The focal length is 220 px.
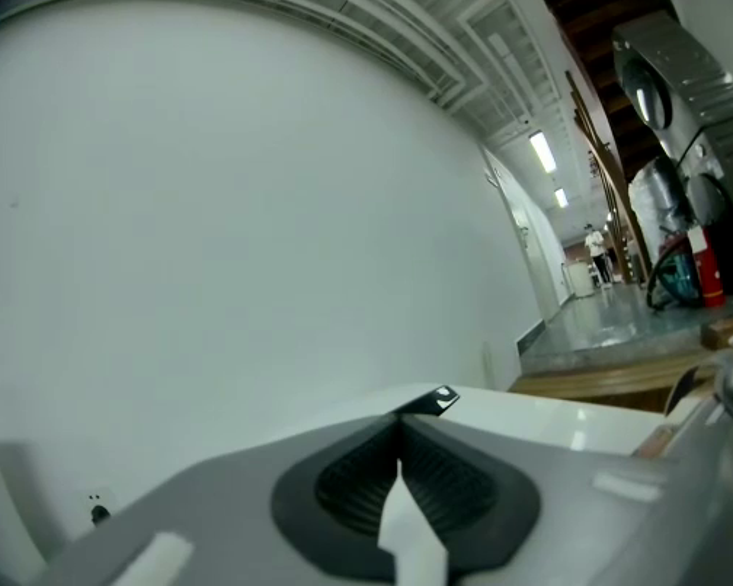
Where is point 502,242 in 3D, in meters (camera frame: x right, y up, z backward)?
(1.009, 0.399, -1.440)

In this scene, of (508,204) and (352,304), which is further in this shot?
(508,204)

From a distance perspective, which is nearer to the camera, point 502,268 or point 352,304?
point 352,304

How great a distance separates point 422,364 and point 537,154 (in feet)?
13.311

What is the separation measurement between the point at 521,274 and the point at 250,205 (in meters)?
1.841

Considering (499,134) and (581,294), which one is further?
(581,294)

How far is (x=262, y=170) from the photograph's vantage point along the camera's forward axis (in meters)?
0.531

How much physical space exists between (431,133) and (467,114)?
1418mm

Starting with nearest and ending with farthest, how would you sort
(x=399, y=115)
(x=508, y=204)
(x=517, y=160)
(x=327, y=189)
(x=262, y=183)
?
(x=262, y=183) → (x=327, y=189) → (x=399, y=115) → (x=508, y=204) → (x=517, y=160)

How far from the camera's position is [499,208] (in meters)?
1.691

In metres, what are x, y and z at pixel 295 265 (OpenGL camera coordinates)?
(-0.167, 0.066, -0.512)

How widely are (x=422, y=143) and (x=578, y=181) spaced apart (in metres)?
4.669

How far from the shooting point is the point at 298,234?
0.538 m

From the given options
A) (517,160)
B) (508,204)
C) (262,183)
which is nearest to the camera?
(262,183)

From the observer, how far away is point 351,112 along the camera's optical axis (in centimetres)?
84.5

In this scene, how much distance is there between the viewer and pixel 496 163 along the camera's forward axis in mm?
2250

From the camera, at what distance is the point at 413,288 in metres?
0.720

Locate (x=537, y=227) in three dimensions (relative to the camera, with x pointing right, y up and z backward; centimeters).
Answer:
(249.7, 102.1, -262.2)

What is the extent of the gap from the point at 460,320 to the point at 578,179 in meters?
5.151

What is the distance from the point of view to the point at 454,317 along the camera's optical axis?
2.648 ft

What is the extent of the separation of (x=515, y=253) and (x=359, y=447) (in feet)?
6.558

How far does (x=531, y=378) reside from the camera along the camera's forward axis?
0.945m

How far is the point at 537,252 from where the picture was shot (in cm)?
211.2
